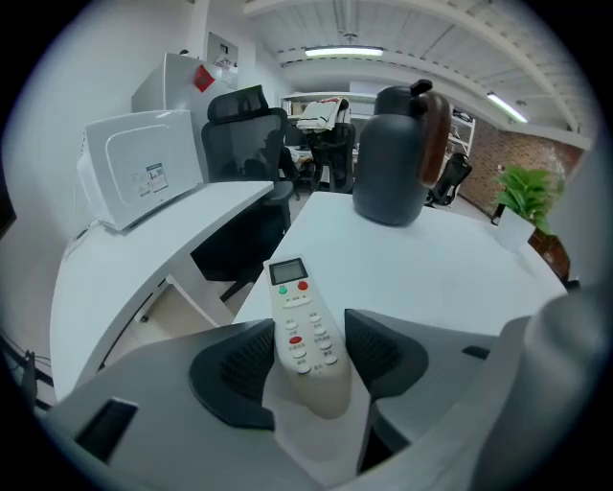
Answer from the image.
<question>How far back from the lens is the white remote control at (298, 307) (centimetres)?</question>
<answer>I'd estimate 10.3 centimetres.</answer>
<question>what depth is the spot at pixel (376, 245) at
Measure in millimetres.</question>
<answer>Depth: 190 millimetres.</answer>
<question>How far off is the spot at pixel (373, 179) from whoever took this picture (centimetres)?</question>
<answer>About 20.0 centimetres.</answer>
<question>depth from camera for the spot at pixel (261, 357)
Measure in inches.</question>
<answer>The depth is 2.8 inches.</answer>
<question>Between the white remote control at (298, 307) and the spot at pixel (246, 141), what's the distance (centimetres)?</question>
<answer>Straight line: 83.8 centimetres.</answer>
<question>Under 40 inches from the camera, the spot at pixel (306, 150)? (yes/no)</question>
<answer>no</answer>
